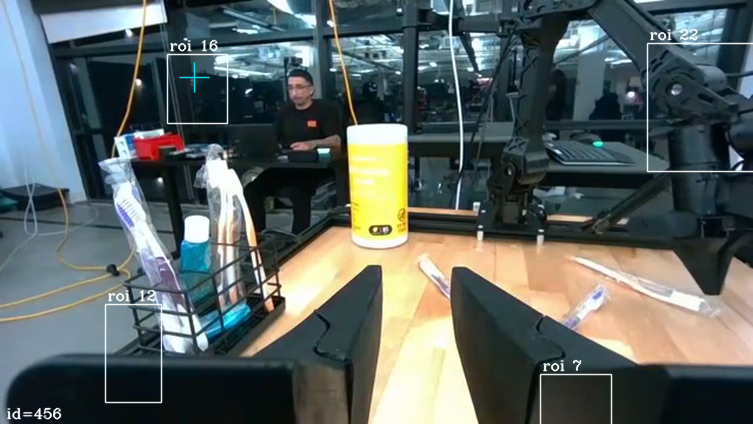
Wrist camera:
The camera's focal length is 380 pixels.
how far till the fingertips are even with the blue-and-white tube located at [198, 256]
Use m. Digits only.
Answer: 0.249
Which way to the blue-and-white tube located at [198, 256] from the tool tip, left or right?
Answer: left
